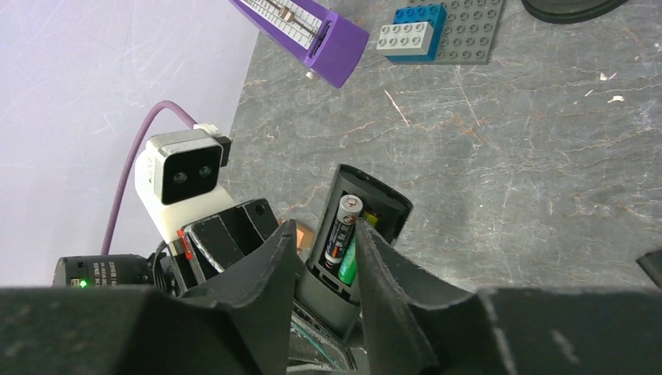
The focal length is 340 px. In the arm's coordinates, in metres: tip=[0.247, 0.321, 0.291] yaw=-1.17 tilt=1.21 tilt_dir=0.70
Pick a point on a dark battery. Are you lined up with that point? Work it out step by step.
Dark battery: pixel (340, 230)
Spot straight below the gripper: (342, 229)
Gap right in the image: about -0.002 m
Gap up in the image: about 0.000 m
Image right, in the arm's axes = (cos(yaw), sin(yaw)) = (cos(-1.17), sin(-1.17)) = (0.390, -0.921)
Image up, in the arm's axes = (-sin(yaw), cos(yaw)) = (0.921, 0.390)
Move = gap right * image right + gap up * image up = -0.002 * (0.390, -0.921) + 0.000 * (0.921, 0.390) = (-0.001, 0.002) m
New position = tip + move = (0.247, 0.321) + (-0.001, 0.002) = (0.246, 0.323) m
Length of the move = sqrt((-0.001)^2 + 0.002^2) = 0.002 m
Lined up (within 0.02 m)? 0.002 < 0.02, so yes
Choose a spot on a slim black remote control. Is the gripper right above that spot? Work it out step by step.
Slim black remote control: pixel (373, 201)
Spot straight below the gripper: (342, 229)
Gap right in the image: about 0.019 m
Gap up in the image: about 0.011 m
Image right, in the arm's axes = (cos(yaw), sin(yaw)) = (cos(-1.17), sin(-1.17)) = (0.390, -0.921)
Image up, in the arm's axes = (-sin(yaw), cos(yaw)) = (0.921, 0.390)
Move = gap right * image right + gap up * image up = 0.019 * (0.390, -0.921) + 0.011 * (0.921, 0.390) = (0.018, -0.013) m
New position = tip + move = (0.247, 0.321) + (0.018, -0.013) = (0.265, 0.308) m
Length of the move = sqrt(0.018^2 + (-0.013)^2) = 0.022 m
Lined up (within 0.02 m)? 0.022 >= 0.02, so no
